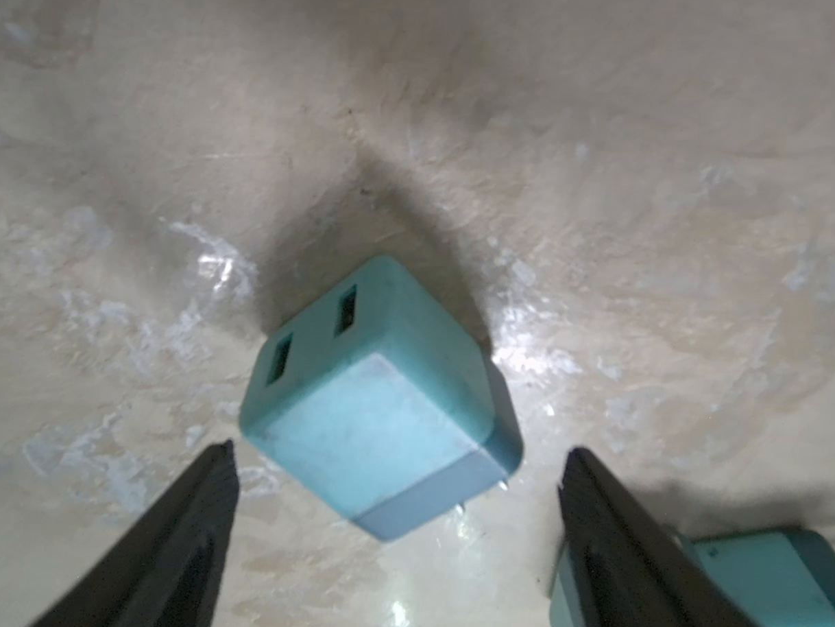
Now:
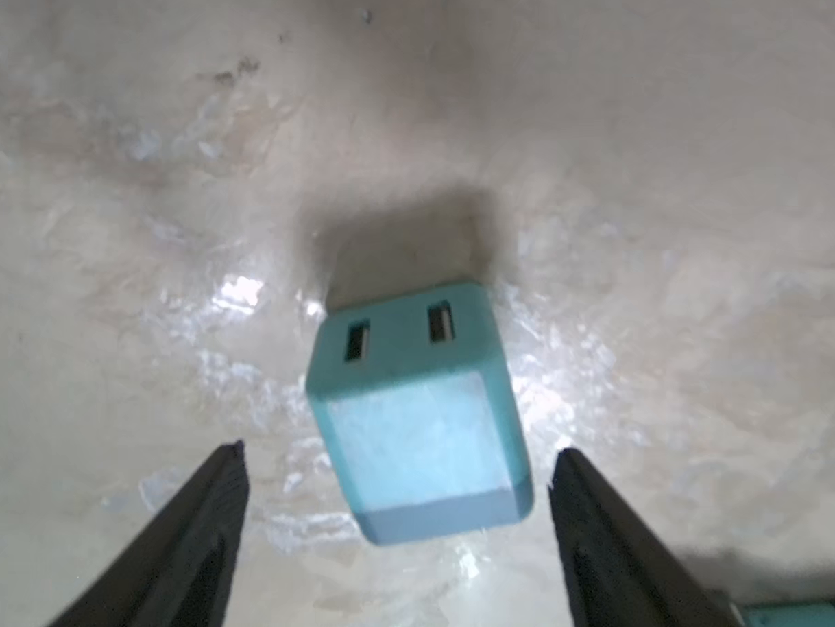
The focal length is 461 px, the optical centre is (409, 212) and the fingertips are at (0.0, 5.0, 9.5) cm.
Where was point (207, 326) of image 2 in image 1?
[62, 259]
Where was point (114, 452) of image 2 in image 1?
out of view
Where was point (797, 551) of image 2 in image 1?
[744, 479]
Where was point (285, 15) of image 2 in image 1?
out of view
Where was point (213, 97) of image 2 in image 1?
out of view
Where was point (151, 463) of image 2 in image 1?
[31, 423]
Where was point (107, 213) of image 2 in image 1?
out of view
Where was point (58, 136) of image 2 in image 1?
out of view
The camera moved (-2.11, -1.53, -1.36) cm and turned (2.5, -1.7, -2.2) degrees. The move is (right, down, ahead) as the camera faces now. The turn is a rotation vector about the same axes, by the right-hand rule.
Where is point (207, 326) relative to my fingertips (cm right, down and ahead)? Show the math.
Match in image 1: (62, 259)
Lens distortion: small
Corrected for the turn = (62, 259) rotated by (-2.5, 1.7, 2.2) degrees = (80, 265)
Shift in x = 80 - 207 = -127 px
Pixels from centre = 80 - 409 = -329 px
Depth = (focal length * move right - pixels from centre * move ahead) / shift = (461 * (-2.11) - (-329) * (-1.36)) / (-127) = (-972.71 - 447.44) / (-127) = -1420.15 / (-127) = 11.2 cm
Right of the camera ≈ -4.9 cm
Down from the camera ≈ 2.6 cm
Offset = (right, down, depth) - fingertips = (-4.9, 2.6, 11.2) - (0.0, 5.0, 9.5) = (-4.9, -2.4, 1.7) cm
Would the fingertips close on that exact spot? no
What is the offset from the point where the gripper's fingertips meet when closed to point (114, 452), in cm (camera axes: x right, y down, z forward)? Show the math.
Match in image 1: out of view, so can't triangulate
Estimated depth ≈ 13.0 cm
Right of the camera ≈ -8.3 cm
Down from the camera ≈ 6.3 cm
Offset = (right, down, depth) - fingertips = (-8.3, 6.3, 13.0) - (0.0, 5.0, 9.5) = (-8.3, 1.3, 3.5) cm
Would the fingertips close on that exact spot? no
